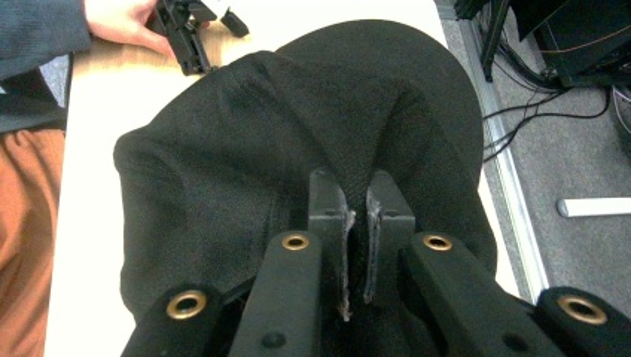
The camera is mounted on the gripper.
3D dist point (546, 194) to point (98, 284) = 152 centimetres
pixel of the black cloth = (238, 134)
